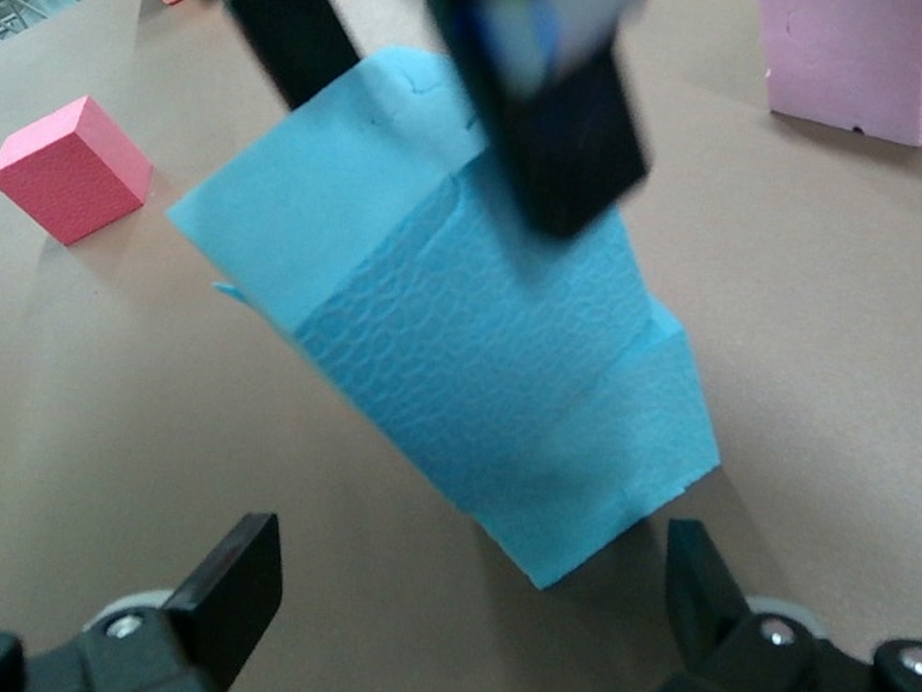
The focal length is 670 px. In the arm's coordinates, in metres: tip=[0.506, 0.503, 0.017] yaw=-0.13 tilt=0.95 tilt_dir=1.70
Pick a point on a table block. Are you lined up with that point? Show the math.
Table block: at (513, 355)
Going straight down, the gripper lands at: (480, 532)
Error right in the picture ≈ 0.028 m
Error up in the picture ≈ 0.008 m
Picture right, in the arm's axes = (cos(yaw), sin(yaw)) = (cos(-0.13), sin(-0.13)) = (0.992, -0.130)
Picture up, in the arm's axes = (-sin(yaw), cos(yaw)) = (0.130, 0.992)
Move = error right × picture right + error up × picture up = 0.028 × (0.992, -0.130) + 0.008 × (0.130, 0.992) = (0.029, 0.004) m
Goal = tip + move = (0.506, 0.503) + (0.029, 0.004) = (0.535, 0.507) m
Distance to move = √(0.029² + 0.004²) = 0.029 m
Lined up (within 0.02 m)? 0.029 ≥ 0.02, so no
